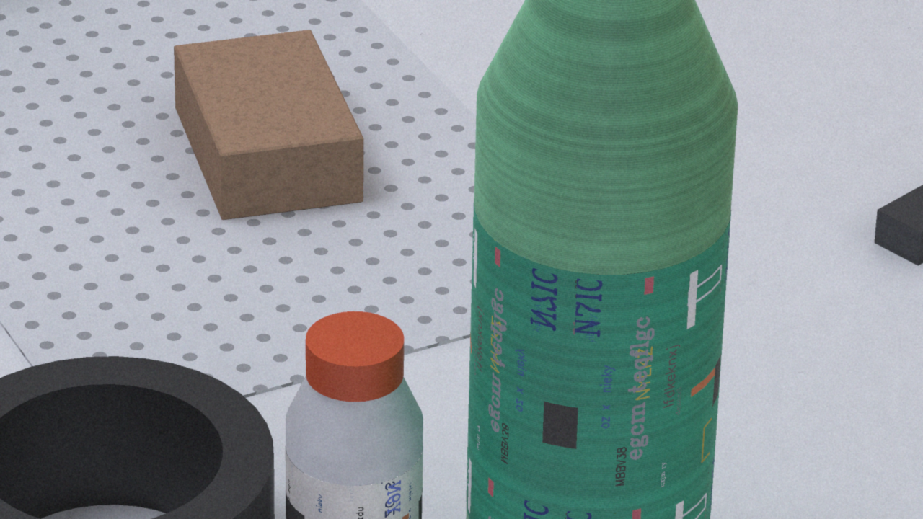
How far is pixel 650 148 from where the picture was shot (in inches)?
43.44

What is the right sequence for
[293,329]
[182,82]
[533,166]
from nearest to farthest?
[533,166], [293,329], [182,82]

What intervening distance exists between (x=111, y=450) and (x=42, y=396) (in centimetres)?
3.4

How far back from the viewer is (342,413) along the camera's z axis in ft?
3.88

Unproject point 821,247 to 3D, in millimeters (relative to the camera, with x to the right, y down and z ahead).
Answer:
(131, -4, 1415)

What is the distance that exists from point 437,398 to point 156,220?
149mm

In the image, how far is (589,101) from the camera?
3.609 feet

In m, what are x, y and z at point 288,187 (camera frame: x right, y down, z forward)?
(-0.063, -0.026, 1.419)

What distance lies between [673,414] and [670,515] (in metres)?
0.04

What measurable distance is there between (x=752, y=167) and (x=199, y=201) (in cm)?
20.8

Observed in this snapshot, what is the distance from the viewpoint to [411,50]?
5.021 feet

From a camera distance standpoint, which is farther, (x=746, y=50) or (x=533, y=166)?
(x=746, y=50)

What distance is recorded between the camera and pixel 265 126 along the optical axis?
1421 mm

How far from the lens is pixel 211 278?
138.8 cm

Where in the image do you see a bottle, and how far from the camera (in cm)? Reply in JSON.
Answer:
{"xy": [354, 425], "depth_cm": 118.2}

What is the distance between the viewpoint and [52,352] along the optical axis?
53.01 inches

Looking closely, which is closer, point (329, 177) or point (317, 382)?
point (317, 382)

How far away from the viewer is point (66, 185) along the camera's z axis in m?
1.44
